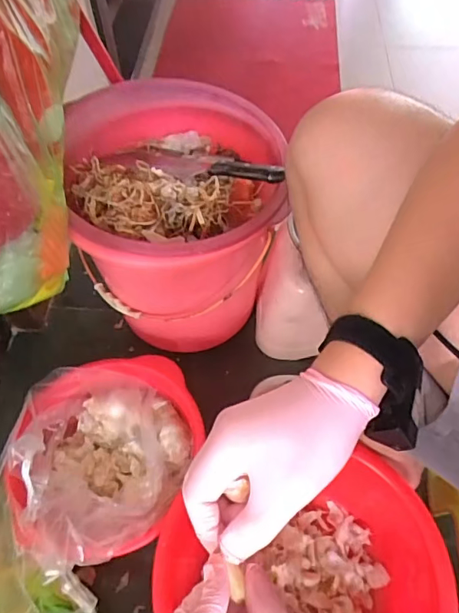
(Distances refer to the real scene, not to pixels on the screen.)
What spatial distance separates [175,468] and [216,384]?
19.2 cm

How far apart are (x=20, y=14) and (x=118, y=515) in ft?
1.819

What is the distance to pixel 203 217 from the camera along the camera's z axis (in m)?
0.641

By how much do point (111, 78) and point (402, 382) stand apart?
2.391 feet

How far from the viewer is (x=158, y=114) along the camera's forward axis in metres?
0.774

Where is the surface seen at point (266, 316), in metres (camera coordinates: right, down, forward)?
(0.063, 0.017, 0.809)

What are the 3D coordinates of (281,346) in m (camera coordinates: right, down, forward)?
(0.090, 0.069, 0.833)

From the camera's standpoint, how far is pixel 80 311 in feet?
3.088

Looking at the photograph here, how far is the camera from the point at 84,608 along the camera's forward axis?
56.1 centimetres

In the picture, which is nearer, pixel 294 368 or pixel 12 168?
pixel 12 168

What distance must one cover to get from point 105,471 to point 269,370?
1.072ft

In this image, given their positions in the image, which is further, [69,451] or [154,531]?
[69,451]

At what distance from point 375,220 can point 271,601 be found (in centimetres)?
29.7

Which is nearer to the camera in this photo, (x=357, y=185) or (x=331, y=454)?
(x=331, y=454)

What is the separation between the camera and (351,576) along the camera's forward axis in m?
0.661

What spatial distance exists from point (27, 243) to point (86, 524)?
364 millimetres

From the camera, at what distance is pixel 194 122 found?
771 millimetres

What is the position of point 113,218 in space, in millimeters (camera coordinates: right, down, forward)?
(-148, -113, 615)

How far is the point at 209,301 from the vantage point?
71.2 cm

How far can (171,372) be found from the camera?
0.730 m

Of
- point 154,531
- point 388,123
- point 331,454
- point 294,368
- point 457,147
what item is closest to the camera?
point 331,454

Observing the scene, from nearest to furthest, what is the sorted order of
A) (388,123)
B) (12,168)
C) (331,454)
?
1. (331,454)
2. (12,168)
3. (388,123)

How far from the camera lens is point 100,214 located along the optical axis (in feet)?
2.091
